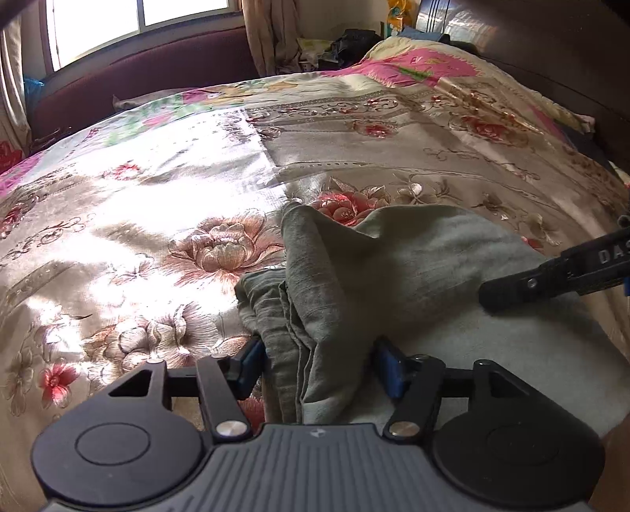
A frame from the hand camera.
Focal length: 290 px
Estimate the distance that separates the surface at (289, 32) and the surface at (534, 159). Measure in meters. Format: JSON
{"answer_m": 1.835}
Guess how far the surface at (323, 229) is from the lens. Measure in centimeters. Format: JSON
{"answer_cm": 15.3}
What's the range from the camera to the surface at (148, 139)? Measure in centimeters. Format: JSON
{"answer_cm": 46.4}
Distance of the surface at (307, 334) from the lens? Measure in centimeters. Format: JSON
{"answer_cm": 13.2}
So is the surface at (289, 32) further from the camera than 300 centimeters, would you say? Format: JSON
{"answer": false}
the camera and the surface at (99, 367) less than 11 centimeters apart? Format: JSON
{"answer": false}
